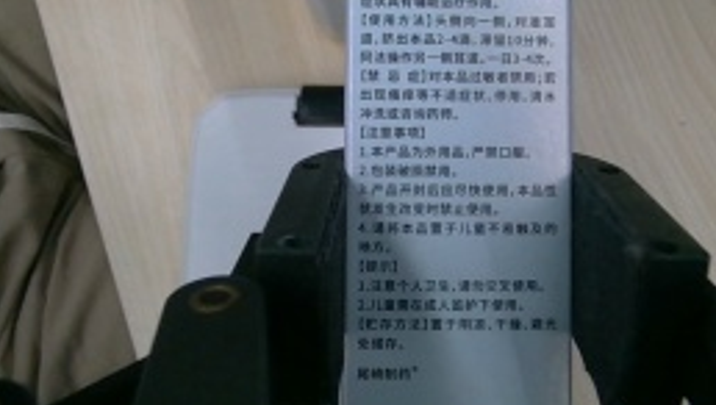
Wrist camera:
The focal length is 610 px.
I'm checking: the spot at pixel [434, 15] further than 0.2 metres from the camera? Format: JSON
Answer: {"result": false}
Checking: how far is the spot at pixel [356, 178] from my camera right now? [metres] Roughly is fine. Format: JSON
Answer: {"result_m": 0.09}
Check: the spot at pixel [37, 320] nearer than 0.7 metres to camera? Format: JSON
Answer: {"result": true}
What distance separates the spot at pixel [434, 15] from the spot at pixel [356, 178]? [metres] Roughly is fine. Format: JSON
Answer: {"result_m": 0.03}
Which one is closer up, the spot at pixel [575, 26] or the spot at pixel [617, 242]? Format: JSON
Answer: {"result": "spot at pixel [617, 242]"}
